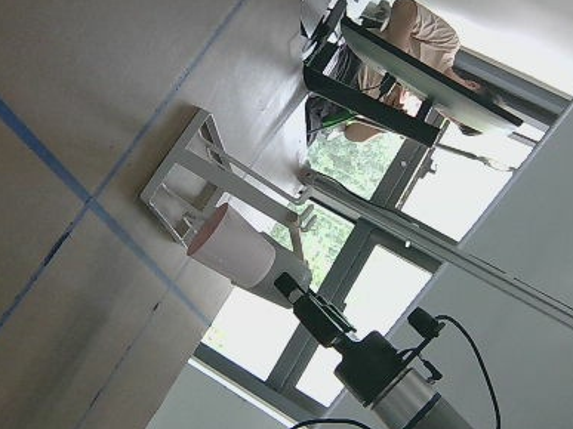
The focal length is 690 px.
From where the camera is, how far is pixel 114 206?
2.472 ft

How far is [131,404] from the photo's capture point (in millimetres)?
1219

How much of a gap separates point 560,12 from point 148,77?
89.47 inches

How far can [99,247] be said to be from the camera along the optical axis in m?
0.773

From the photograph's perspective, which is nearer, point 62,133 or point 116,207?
point 62,133

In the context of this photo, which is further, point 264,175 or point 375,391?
point 264,175

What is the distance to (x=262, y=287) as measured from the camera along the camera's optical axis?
0.850 metres

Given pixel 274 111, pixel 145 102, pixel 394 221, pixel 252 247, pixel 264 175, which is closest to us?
pixel 145 102

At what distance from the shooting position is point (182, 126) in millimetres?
805

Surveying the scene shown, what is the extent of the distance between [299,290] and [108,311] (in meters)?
0.252

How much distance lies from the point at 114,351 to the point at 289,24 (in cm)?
52.4

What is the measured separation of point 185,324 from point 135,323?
25.5 cm

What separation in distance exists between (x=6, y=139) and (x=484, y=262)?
114.6cm

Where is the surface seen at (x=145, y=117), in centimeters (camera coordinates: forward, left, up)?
(70.8, 14.5, 10.0)

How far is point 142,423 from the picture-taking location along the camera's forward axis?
1.365 metres

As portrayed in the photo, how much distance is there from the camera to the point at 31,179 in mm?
582

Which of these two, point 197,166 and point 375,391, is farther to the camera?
point 197,166

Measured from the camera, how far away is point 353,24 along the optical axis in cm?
104.0

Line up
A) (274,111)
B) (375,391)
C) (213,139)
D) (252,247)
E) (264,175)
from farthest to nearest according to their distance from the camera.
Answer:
(264,175) > (274,111) > (213,139) > (252,247) > (375,391)

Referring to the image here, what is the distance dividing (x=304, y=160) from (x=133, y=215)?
697 millimetres

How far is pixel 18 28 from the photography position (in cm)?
46.9

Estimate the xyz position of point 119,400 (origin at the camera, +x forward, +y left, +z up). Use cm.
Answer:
(114.0, 26.9, -29.8)

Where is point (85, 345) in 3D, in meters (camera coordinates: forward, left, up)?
(0.884, 0.253, -0.164)
